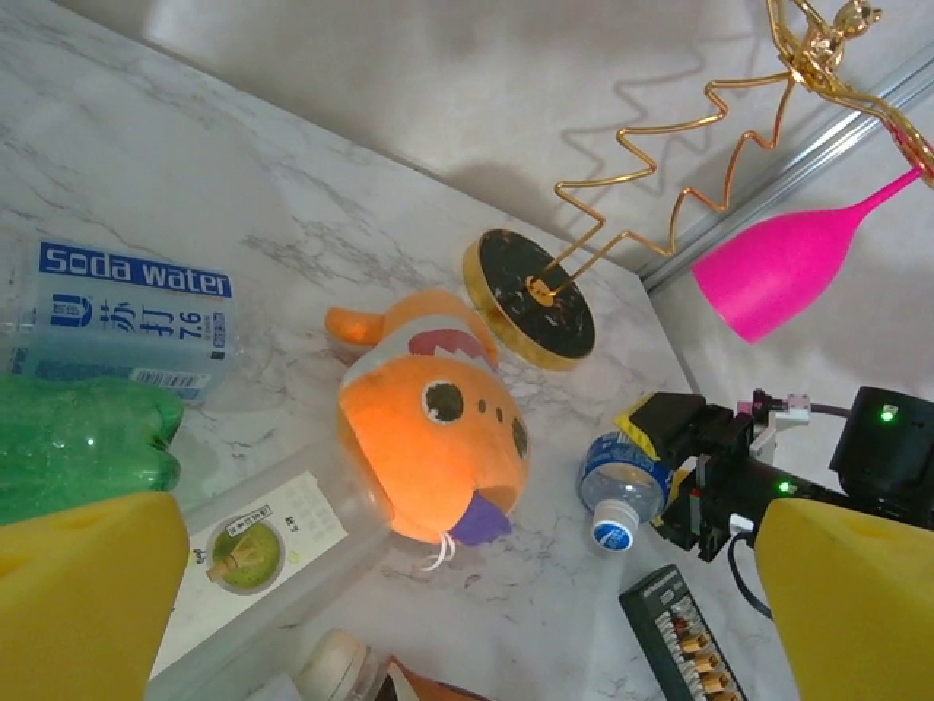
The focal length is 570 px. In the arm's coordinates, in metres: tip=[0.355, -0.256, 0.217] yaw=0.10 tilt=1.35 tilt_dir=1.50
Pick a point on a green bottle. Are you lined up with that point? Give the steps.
Green bottle: at (73, 438)
Spot straight below the gripper: (182, 692)
Gap right in the picture ≈ -0.063 m
Gap up in the picture ≈ 0.068 m
Picture right, in the arm's axes = (cos(yaw), sin(yaw)) = (cos(0.10), sin(0.10)) = (0.995, 0.100)
Picture up, in the arm's axes = (-sin(yaw), cos(yaw)) = (-0.100, 0.995)
Move = gap right × picture right + gap up × picture up = -0.063 × (0.995, 0.100) + 0.068 × (-0.100, 0.995) = (-0.069, 0.061) m
New position = tip + move = (0.355, -0.256) + (-0.069, 0.061) = (0.286, -0.195) m
Distance to move = √((-0.069)² + 0.061²) = 0.092 m
Lined up (within 0.02 m)? 0.092 ≥ 0.02, so no
